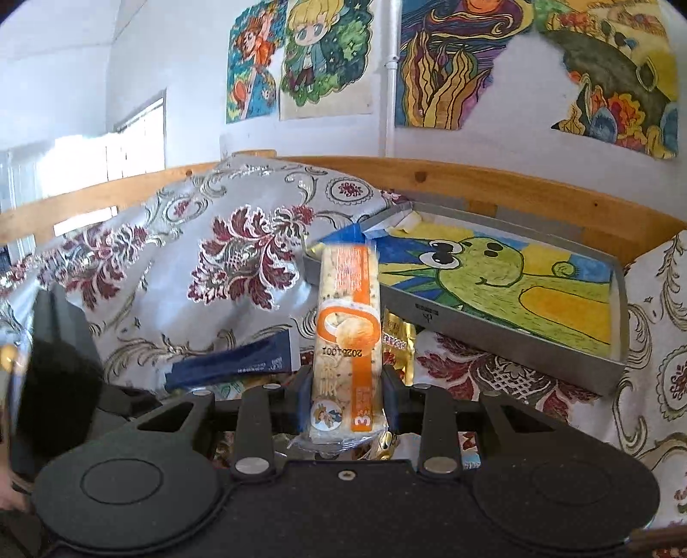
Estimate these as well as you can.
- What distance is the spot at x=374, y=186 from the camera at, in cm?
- About 54.9 cm
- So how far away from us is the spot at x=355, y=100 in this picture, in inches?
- About 22.6 in
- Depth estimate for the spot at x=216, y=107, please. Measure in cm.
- About 82.6 cm
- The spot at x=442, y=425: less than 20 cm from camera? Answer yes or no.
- Yes
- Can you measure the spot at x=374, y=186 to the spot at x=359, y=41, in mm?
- About 335 mm
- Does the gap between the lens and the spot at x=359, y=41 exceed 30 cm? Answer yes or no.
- Yes
